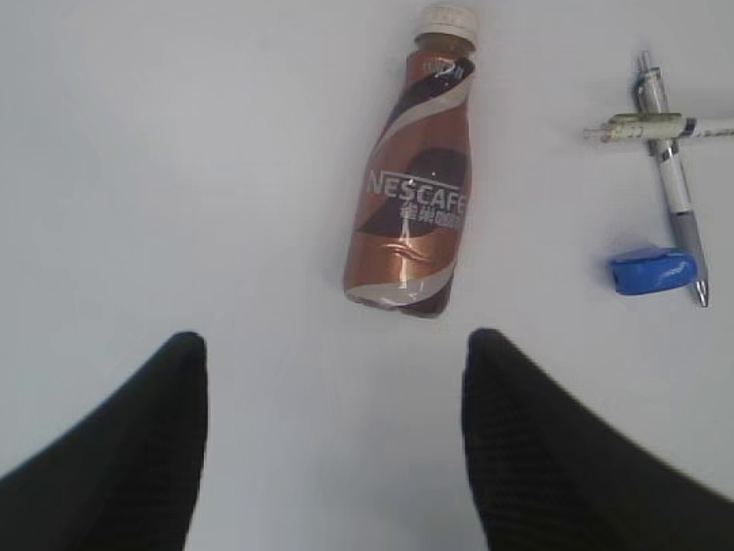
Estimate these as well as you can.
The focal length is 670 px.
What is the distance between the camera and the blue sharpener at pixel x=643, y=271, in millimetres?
The distance from the camera to the blue sharpener at pixel x=643, y=271 is 357 mm.
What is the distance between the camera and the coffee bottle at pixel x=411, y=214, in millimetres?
The distance from the camera to the coffee bottle at pixel x=411, y=214 is 335 mm.
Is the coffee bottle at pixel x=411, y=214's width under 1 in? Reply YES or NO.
NO
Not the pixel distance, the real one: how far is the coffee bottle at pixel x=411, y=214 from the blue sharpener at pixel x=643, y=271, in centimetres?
The coffee bottle at pixel x=411, y=214 and the blue sharpener at pixel x=643, y=271 sit about 13.1 cm from each other.
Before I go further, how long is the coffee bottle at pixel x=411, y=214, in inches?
Lengthwise, the coffee bottle at pixel x=411, y=214 comes in at around 6.3 in.
